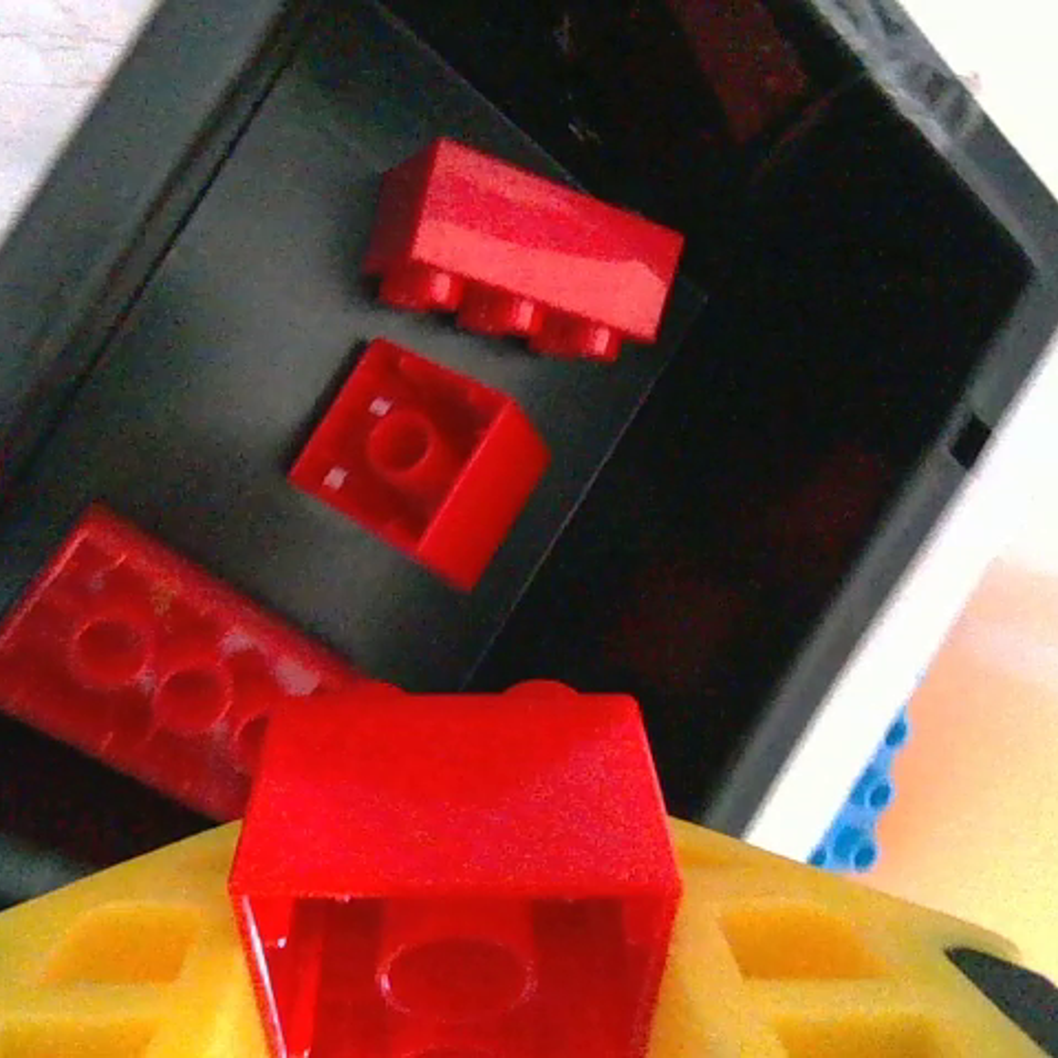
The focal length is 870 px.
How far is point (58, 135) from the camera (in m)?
0.15
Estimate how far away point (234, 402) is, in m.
0.16
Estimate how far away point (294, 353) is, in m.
0.17
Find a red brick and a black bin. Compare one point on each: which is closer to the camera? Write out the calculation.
Red brick: at (457, 816), depth ≈ 6.5 cm
Black bin: at (232, 287), depth ≈ 16.0 cm
Comparison: 6.5 < 16.0
Closer to the camera: red brick
